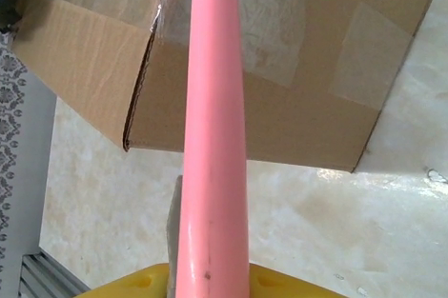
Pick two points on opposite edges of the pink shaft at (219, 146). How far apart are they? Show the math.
True span ≈ 1.1 cm
Endpoints: (185, 145), (245, 147)
Apparent span = √((245 - 185)² + (147 - 145)²) = 60 px
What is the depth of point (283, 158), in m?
0.190
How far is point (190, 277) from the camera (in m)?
0.063
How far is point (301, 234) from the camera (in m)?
0.260
